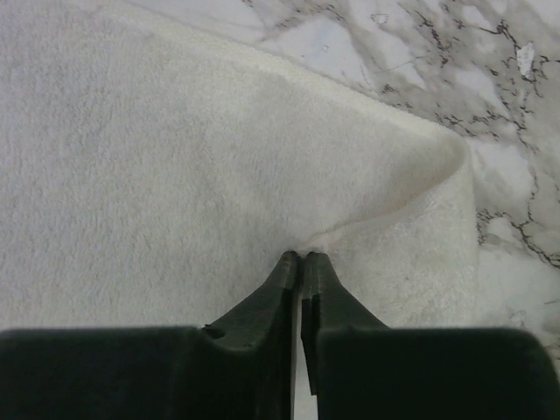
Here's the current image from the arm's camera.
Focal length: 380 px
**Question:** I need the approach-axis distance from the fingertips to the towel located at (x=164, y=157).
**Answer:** approx. 0.019 metres

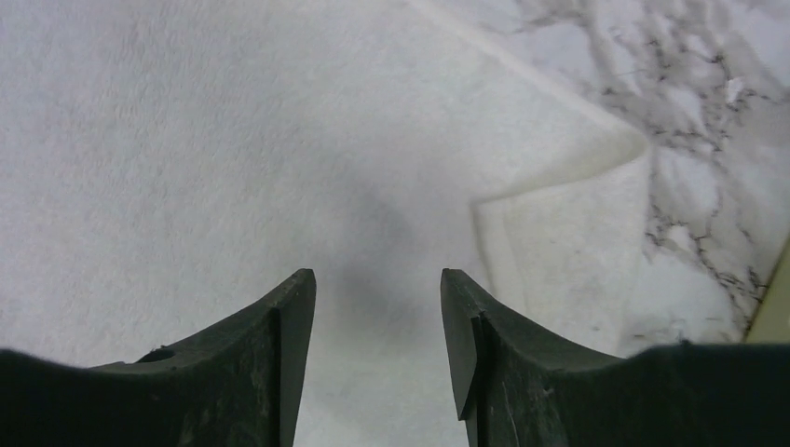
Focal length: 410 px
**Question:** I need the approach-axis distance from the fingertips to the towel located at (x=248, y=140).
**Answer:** approx. 0.057 metres

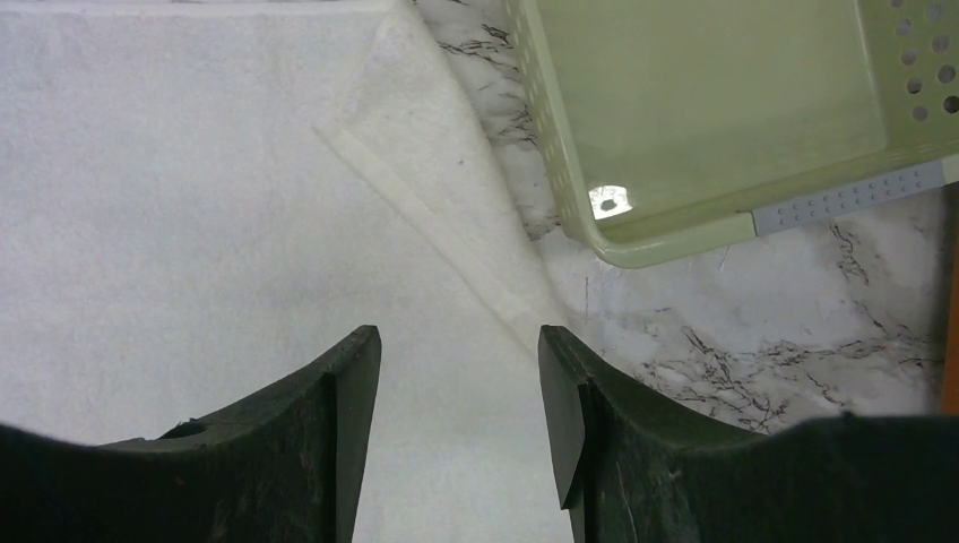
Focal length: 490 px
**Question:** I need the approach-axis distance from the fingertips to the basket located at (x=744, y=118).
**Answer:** approx. 0.154 metres

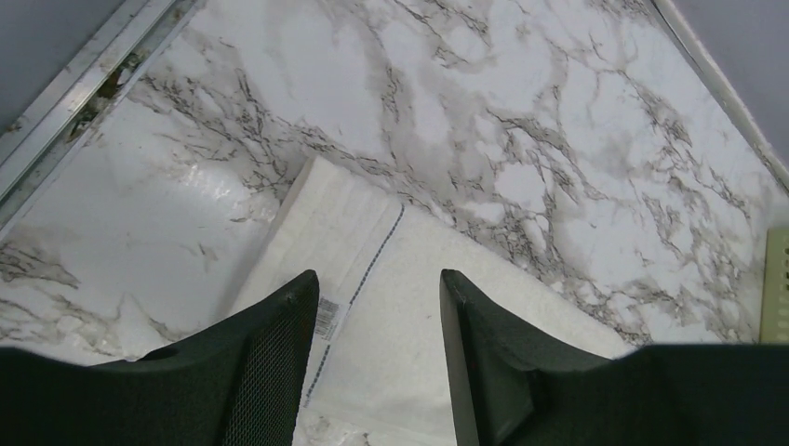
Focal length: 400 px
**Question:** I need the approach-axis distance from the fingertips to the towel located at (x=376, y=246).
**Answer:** approx. 0.094 metres

